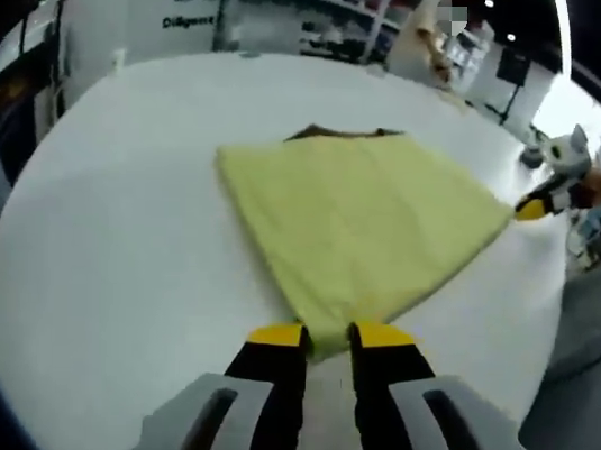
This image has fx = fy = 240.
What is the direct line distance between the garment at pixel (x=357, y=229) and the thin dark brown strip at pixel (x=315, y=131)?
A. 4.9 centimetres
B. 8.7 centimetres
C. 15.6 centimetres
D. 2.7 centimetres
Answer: C
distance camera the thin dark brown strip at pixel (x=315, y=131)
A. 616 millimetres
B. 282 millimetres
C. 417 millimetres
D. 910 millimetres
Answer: B
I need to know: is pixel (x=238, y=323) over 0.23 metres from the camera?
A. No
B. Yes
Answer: A
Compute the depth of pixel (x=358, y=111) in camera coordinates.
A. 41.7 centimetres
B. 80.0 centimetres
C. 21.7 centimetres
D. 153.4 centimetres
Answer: A
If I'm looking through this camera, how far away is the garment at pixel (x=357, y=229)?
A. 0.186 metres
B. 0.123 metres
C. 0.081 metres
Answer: A
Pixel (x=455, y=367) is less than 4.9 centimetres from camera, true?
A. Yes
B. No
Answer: B
